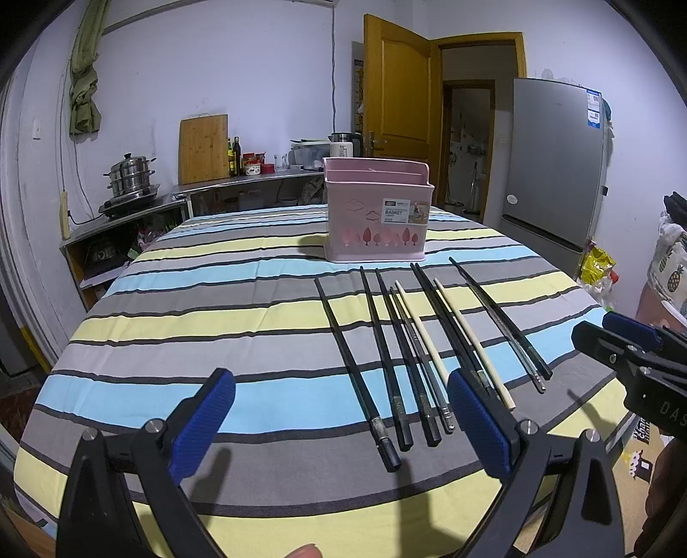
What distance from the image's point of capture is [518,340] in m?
0.217

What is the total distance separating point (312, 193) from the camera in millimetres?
1728

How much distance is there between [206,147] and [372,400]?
1692mm

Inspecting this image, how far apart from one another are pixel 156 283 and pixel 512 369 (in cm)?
42.7

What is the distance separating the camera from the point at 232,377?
0.104m

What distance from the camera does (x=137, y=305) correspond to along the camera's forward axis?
259 mm

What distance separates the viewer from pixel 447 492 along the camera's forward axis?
4.29 inches

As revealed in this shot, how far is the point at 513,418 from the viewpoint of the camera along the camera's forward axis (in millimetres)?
64

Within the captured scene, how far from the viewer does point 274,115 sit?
4.720ft

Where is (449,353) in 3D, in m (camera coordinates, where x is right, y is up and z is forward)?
(0.094, -0.050, 0.209)

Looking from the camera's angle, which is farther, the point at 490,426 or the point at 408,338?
the point at 408,338

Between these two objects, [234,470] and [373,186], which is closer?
[234,470]

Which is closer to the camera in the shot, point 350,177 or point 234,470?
point 234,470

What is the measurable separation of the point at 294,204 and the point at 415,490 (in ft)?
5.772

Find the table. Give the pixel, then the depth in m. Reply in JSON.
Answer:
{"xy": [180, 344], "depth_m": 0.211}

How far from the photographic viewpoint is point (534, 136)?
2.650 feet

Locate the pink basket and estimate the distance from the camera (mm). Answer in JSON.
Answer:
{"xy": [376, 215], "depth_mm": 330}

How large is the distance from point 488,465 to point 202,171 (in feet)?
5.720

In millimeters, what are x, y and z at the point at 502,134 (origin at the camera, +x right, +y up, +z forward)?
(1859, 1845, 2179)
